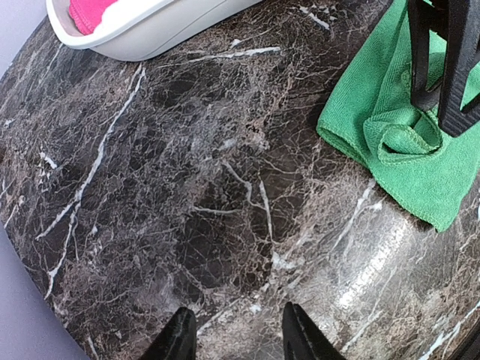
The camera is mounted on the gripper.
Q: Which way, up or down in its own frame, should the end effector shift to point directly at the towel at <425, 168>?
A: up
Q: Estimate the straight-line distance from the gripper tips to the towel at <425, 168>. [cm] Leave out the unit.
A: 17.8
